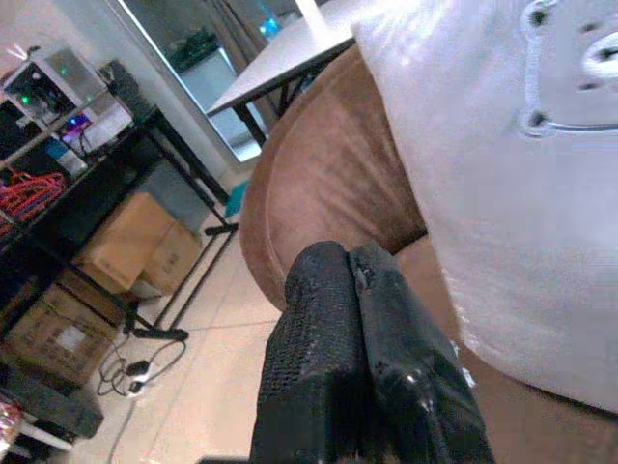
In three-dimensional space, how far apart are the surface at column 568, row 138 and the surface at column 338, row 217? -> 498 mm.
I'd like the distance from the camera to the surface at column 288, row 215. -> 695 mm.
the depth at the surface at column 353, row 224? -> 740 mm.
Which object has the greater depth, the surface at column 261, row 203 or the surface at column 522, row 426? -> The surface at column 261, row 203.
What's the depth to the surface at column 491, row 130? -> 280 mm.
Which one's nearer, the surface at column 568, row 138 or the surface at column 338, row 217? -> The surface at column 568, row 138.
